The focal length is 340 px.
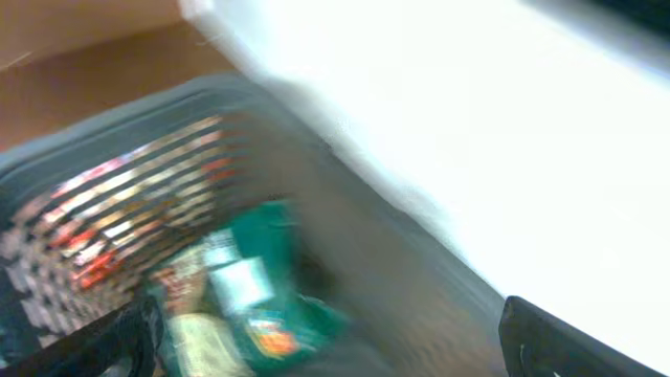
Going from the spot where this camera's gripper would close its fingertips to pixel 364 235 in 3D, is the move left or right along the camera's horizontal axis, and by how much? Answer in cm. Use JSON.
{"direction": "right", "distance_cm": 3.6}

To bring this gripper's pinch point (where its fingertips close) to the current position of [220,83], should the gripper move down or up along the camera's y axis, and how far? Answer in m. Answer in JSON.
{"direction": "up", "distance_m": 0.128}

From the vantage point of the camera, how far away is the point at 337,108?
561mm

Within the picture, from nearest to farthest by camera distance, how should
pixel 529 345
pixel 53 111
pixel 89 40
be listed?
pixel 529 345, pixel 53 111, pixel 89 40

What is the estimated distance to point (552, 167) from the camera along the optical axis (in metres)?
0.328

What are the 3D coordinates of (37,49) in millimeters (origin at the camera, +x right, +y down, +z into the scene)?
(-641, -299, 732)

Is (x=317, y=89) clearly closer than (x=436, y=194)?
No

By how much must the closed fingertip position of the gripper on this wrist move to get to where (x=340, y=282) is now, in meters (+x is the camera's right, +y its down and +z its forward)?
(0.011, 0.085, 0.336)

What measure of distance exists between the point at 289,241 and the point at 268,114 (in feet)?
0.514

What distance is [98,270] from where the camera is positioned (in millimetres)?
357

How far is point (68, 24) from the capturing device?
2.414 feet

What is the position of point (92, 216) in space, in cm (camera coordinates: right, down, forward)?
(-23.8, 2.9, 33.6)

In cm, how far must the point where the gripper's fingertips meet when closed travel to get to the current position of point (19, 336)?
25.1

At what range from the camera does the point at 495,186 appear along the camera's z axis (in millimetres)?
389

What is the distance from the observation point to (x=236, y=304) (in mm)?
378

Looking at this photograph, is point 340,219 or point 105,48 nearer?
point 340,219

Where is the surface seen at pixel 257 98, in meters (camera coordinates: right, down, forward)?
(-0.071, -0.083, 0.320)

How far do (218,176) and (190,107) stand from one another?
0.375 feet

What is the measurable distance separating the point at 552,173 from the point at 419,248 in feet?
0.502

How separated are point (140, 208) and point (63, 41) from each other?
2.125 feet

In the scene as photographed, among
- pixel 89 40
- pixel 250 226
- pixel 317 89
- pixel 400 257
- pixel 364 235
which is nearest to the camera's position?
pixel 400 257

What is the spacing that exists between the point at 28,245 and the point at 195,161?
155mm

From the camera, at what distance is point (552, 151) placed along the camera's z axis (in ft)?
1.051

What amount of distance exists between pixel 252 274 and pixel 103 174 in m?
0.184

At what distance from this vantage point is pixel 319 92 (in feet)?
1.909

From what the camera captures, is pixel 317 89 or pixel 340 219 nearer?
pixel 340 219

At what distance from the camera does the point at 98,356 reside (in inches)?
2.77
